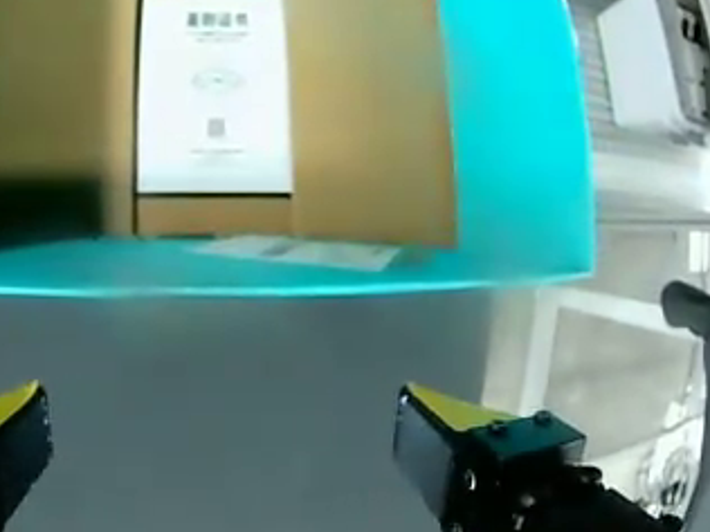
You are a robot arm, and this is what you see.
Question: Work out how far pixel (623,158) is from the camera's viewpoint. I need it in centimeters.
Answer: 125.6

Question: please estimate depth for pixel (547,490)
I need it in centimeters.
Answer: 7.3

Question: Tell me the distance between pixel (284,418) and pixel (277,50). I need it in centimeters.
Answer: 28.5

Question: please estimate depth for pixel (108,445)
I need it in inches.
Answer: 12.7

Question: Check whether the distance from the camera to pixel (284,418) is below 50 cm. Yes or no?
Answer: yes

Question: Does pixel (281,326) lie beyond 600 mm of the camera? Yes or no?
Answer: no

